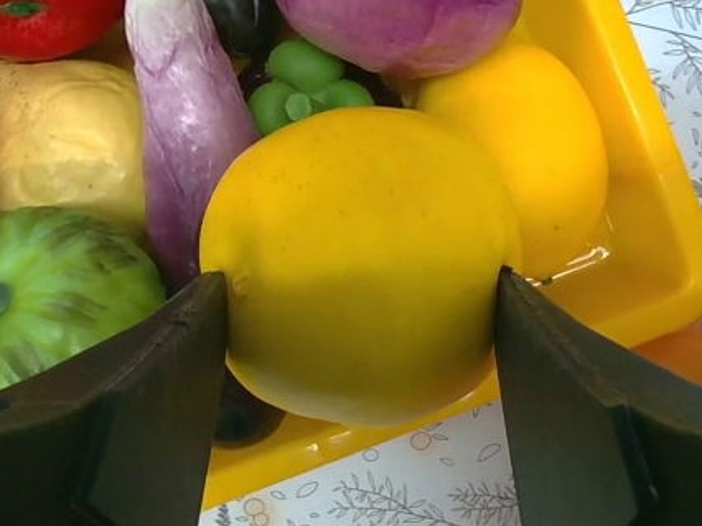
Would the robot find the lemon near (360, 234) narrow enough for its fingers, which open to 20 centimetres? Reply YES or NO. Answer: YES.
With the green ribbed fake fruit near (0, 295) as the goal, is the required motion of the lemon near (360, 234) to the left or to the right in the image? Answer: left
